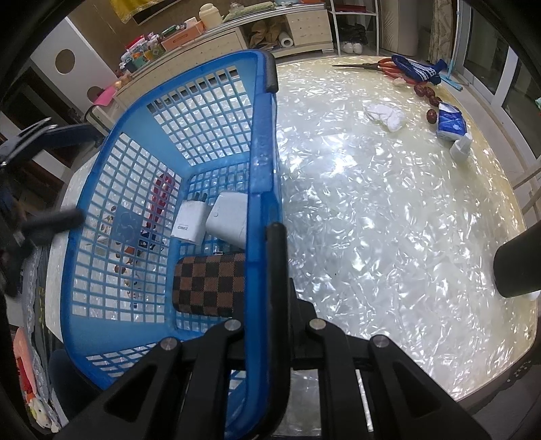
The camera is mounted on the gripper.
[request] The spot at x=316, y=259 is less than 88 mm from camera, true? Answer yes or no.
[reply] no
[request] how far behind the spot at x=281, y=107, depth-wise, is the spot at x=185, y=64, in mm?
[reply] 776 mm
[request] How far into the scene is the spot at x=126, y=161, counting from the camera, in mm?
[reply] 189 mm
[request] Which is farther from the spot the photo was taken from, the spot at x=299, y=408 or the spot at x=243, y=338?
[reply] the spot at x=299, y=408
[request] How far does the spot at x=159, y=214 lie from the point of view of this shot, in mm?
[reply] 224 mm
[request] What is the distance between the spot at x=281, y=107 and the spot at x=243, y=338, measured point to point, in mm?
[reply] 322 mm
